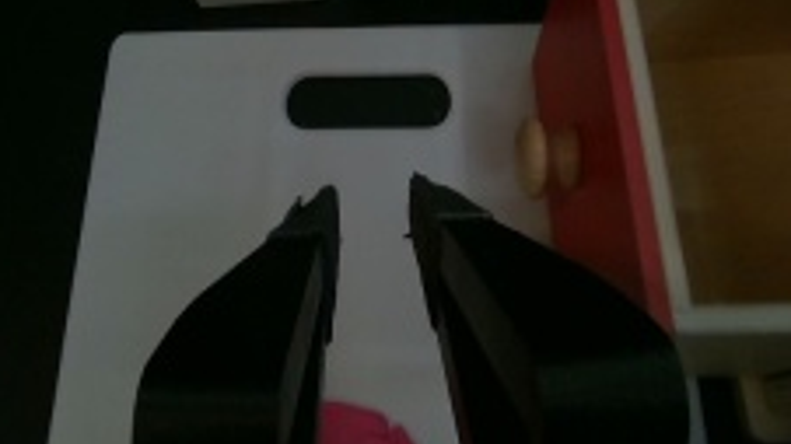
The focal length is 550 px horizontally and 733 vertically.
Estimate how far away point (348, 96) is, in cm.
29.0
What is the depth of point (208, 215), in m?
0.275
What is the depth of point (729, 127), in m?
0.257
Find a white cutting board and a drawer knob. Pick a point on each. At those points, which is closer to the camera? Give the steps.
White cutting board: at (197, 159), depth ~ 28.6 cm
Drawer knob: at (547, 162), depth ~ 21.7 cm
Comparison: 21.7 < 28.6
Answer: drawer knob
